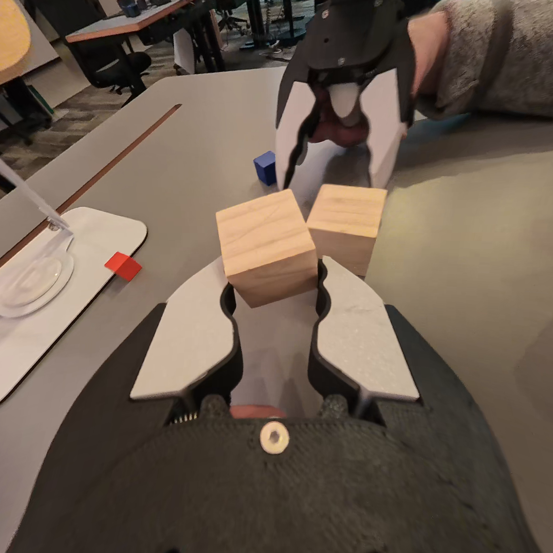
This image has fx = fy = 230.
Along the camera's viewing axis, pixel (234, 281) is 10 centimeters out.
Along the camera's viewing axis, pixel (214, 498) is 4 centimeters out.
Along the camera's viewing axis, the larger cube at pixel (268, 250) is 10 centimeters out.
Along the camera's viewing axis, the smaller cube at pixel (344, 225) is 16 centimeters out.
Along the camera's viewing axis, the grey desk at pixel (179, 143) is 39 centimeters out.
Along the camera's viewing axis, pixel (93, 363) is 20 centimeters out.
